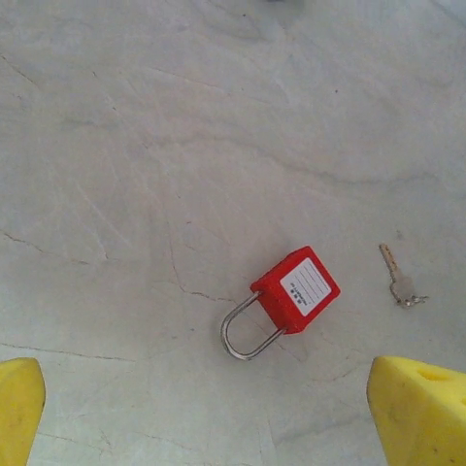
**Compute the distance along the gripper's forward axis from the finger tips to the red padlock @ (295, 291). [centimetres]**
It's 12.8 cm.

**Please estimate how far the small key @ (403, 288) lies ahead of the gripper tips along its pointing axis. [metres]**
Approx. 0.181 m.

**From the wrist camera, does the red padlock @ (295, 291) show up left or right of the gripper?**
I'm going with right.

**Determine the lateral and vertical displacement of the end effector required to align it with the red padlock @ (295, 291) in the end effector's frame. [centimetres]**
You'd move 5.7 cm to the right and 6.3 cm down.

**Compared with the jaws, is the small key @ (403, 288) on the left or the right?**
For the small key @ (403, 288), it's right.

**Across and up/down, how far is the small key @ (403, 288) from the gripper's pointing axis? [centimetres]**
Aligning the claw with the small key @ (403, 288) in the end effector's frame takes 15.8 cm to the right and 9.7 cm down.

